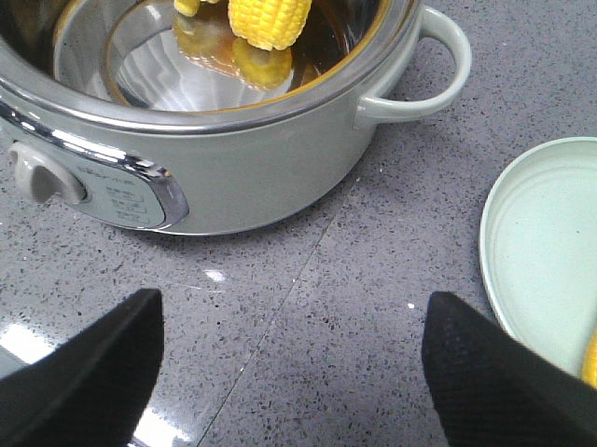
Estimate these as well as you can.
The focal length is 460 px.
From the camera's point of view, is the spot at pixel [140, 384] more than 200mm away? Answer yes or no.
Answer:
no
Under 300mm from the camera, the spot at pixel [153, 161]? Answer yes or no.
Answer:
yes
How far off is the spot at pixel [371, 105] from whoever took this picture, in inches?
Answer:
8.6in
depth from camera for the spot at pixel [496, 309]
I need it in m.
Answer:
0.282m
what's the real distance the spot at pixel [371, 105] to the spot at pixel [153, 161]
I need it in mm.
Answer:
103mm
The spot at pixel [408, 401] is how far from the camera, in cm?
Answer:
28.3cm
